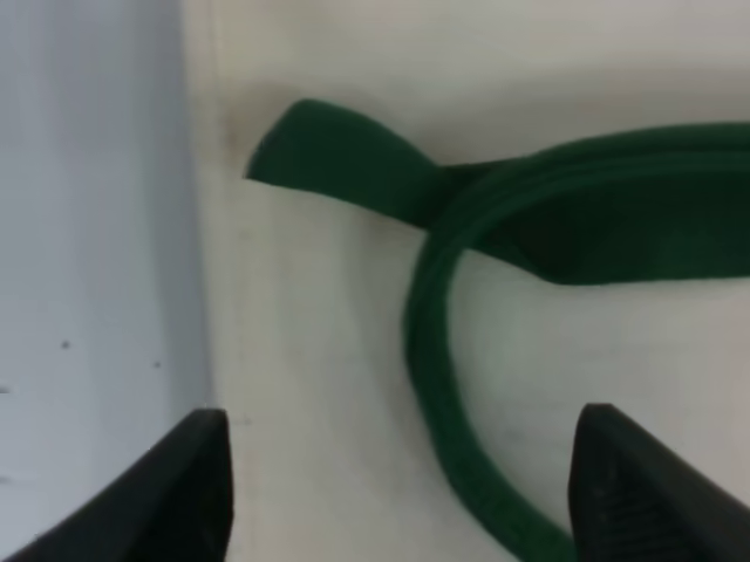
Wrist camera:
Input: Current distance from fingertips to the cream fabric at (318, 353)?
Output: About 5.1 in straight-line.
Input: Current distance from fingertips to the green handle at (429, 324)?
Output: About 4.7 in straight-line.
